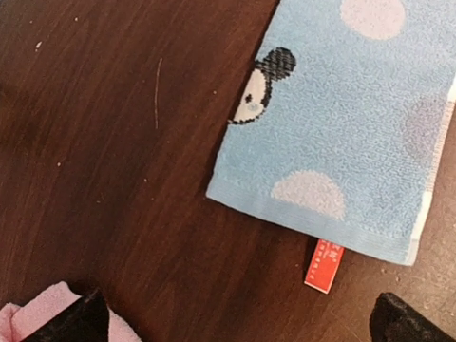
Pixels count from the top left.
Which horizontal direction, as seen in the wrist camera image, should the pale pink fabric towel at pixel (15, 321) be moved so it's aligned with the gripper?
right
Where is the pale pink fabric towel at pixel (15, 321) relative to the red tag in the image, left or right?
left
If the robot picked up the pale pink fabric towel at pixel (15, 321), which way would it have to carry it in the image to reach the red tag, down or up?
up
